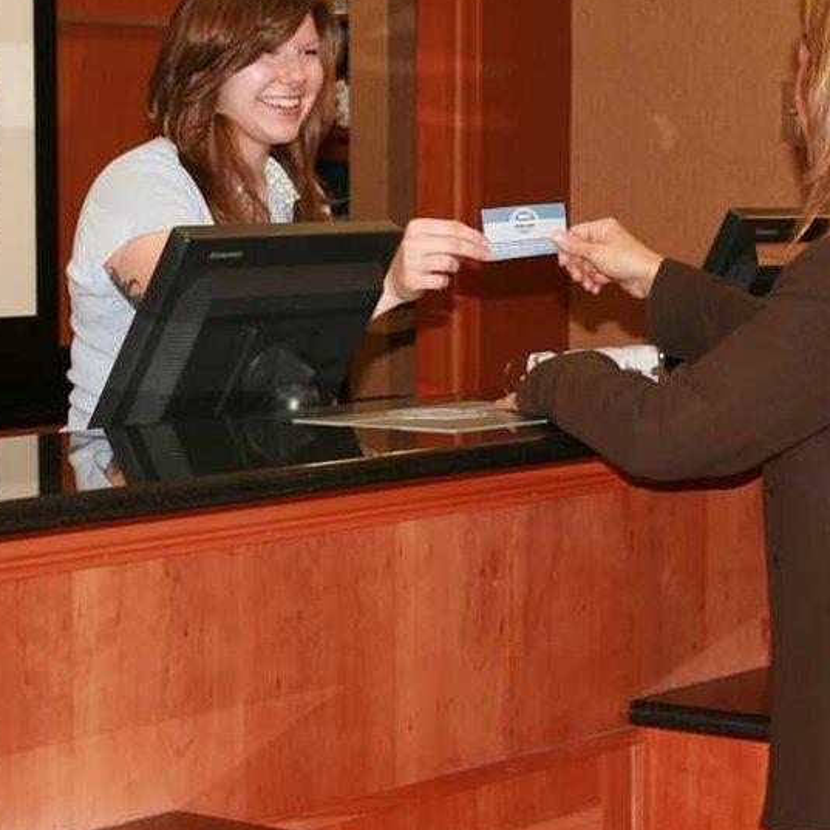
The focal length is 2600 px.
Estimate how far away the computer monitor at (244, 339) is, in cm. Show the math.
Edge pixels: (86, 426), (400, 231)
Real size ≈ 44.7 cm
Size in the image = √((400 − 86)² + (426 − 231)²) = 370 px
Depth = focal length × real size / size in the image = 2600 × 44.7 / 370 = 314.1 cm
